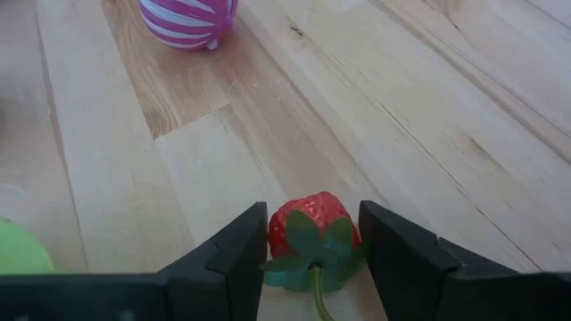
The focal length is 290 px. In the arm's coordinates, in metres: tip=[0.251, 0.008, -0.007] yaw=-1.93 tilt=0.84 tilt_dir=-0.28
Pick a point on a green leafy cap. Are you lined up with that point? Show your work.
Green leafy cap: at (310, 234)
Spot straight below the gripper: (314, 212)
Gap right in the picture ≈ -0.002 m
Gap up in the picture ≈ -0.011 m
Picture right, in the arm's axes = (cos(yaw), sin(yaw)) = (cos(-1.93), sin(-1.93)) = (-0.352, -0.936)
Picture up, in the arm's axes = (-sin(yaw), cos(yaw)) = (0.936, -0.352)
Move = gap right × picture right + gap up × picture up = -0.002 × (-0.352, -0.936) + (-0.011) × (0.936, -0.352) = (-0.010, 0.006) m
New position = tip + move = (0.251, 0.008) + (-0.010, 0.006) = (0.241, 0.014) m
Length of the move = √((-0.010)² + 0.006²) = 0.012 m
Lined up (within 0.02 m)? 0.012 < 0.02, so yes
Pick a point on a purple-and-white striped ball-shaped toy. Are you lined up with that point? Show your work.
Purple-and-white striped ball-shaped toy: at (188, 22)
Spot straight below the gripper: (314, 212)
Gap right in the picture ≈ -0.060 m
Gap up in the picture ≈ 0.097 m
Picture right, in the arm's axes = (cos(yaw), sin(yaw)) = (cos(-1.93), sin(-1.93)) = (-0.352, -0.936)
Picture up, in the arm's axes = (-sin(yaw), cos(yaw)) = (0.936, -0.352)
Move = gap right × picture right + gap up × picture up = -0.060 × (-0.352, -0.936) + 0.097 × (0.936, -0.352) = (0.112, 0.022) m
New position = tip + move = (0.251, 0.008) + (0.112, 0.022) = (0.363, 0.030) m
Length of the move = √(0.112² + 0.022²) = 0.114 m
Lined up (within 0.02 m)? 0.114 ≥ 0.02, so no
